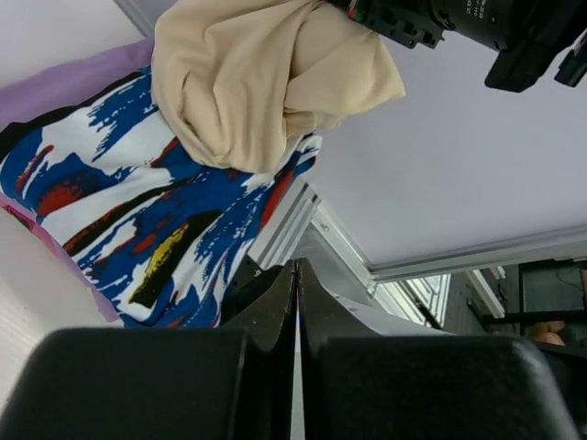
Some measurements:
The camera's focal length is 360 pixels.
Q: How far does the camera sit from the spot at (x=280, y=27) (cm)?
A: 30.3 centimeters
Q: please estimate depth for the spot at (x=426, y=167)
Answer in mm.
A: 562 millimeters
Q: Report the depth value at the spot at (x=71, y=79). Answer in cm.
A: 35.5 centimeters
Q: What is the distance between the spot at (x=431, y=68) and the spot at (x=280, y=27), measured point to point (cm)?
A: 24.4 centimeters
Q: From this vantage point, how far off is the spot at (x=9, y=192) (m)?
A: 0.256 meters
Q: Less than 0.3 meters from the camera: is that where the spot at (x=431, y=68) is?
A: No
